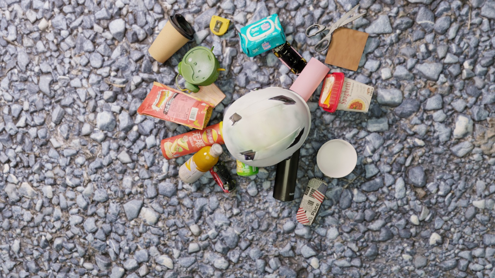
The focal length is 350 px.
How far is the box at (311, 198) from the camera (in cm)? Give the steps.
Opposite edges: (320, 178), (303, 224)
Real span across the line of sight ~ 15.9 cm
Span in pixels = sqrt((320 - 303)**2 + (224 - 178)**2) = 49 px
Depth = focal length * real span / span in pixels = 350 * 15.9 / 49 = 113.6 cm
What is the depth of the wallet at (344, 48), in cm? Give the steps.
Opposite edges: (352, 29), (341, 67)
Real span across the line of sight ~ 11.9 cm
Span in pixels = sqrt((352 - 341)**2 + (67 - 29)**2) = 40 px
Depth = focal length * real span / span in pixels = 350 * 11.9 / 40 = 104.1 cm
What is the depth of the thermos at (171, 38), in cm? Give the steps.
Opposite edges: (149, 54), (188, 22)
Real span across the line of sight ~ 15.1 cm
Span in pixels = sqrt((188 - 149)**2 + (54 - 22)**2) = 50 px
Depth = focal length * real span / span in pixels = 350 * 15.1 / 50 = 105.7 cm
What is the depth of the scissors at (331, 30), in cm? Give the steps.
Opposite edges: (306, 36), (359, 5)
Real span across the line of sight ~ 18.0 cm
Span in pixels = sqrt((359 - 306)**2 + (36 - 5)**2) = 61 px
Depth = focal length * real span / span in pixels = 350 * 18.0 / 61 = 103.3 cm
